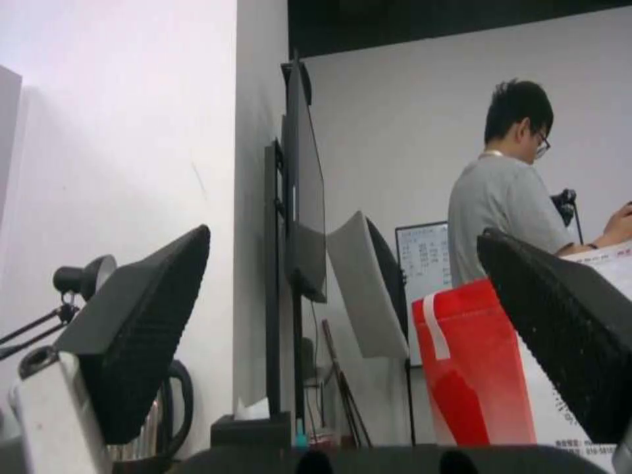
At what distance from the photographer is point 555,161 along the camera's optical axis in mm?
3129

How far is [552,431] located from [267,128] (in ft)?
4.70

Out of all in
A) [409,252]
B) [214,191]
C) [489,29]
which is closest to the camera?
[214,191]

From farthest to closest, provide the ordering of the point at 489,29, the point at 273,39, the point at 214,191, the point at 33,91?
the point at 489,29 → the point at 273,39 → the point at 33,91 → the point at 214,191

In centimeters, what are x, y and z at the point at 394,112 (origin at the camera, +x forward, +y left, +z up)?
(353.8, -84.9, 104.2)

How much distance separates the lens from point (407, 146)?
343.1 cm

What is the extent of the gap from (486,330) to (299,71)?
3.106 ft

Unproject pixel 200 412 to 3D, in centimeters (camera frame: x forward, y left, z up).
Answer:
(98.7, 36.2, -40.2)

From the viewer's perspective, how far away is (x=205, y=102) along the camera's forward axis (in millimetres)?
1175

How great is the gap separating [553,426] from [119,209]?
4.218ft

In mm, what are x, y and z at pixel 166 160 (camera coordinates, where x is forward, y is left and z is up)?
(1157, 547, 211)

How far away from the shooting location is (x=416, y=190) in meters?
3.31

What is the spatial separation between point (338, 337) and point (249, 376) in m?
2.00

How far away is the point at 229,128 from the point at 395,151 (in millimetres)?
2604

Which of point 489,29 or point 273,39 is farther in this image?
point 489,29

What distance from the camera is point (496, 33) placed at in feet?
11.53

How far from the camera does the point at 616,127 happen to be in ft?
10.16

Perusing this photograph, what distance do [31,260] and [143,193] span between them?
18.43 inches

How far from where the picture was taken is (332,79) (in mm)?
3766

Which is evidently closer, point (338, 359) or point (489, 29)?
point (338, 359)

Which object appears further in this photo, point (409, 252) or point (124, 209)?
point (409, 252)

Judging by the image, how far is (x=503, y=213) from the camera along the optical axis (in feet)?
3.59

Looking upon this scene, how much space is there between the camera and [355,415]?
2.85 meters
